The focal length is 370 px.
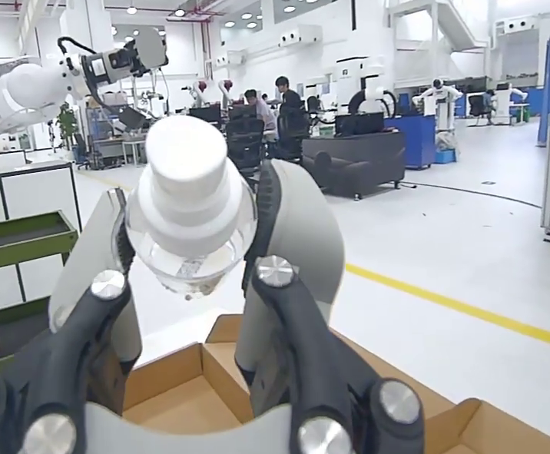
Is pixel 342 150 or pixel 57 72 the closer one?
pixel 57 72

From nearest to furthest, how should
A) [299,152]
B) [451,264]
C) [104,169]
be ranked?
[451,264]
[299,152]
[104,169]

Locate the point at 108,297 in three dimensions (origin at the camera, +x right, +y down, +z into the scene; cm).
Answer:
(-3.8, 1.7, 8.0)

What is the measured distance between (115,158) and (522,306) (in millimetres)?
6082

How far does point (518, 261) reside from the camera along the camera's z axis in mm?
2369

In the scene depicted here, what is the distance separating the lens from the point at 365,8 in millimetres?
6423

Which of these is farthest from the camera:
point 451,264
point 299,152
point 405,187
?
point 299,152

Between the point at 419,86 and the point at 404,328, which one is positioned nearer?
the point at 404,328

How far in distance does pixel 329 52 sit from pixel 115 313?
7.403m

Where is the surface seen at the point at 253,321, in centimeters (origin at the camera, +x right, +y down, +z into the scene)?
(-0.6, 2.3, 9.2)

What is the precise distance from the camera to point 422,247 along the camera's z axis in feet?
8.726

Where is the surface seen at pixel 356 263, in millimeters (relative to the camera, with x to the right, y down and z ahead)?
(492, 229, 2476)

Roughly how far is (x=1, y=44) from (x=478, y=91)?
8.931 meters

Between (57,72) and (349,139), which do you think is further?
(349,139)

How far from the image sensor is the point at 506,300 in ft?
6.518

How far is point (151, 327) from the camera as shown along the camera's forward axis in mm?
1865

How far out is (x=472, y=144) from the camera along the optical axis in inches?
237.38

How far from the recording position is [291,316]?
0.083 meters

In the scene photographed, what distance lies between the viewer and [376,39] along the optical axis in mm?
6505

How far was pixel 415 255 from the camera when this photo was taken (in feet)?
8.362

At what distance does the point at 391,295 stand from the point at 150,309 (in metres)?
1.306

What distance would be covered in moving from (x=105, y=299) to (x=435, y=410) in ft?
1.993

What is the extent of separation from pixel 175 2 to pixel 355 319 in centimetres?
675.8
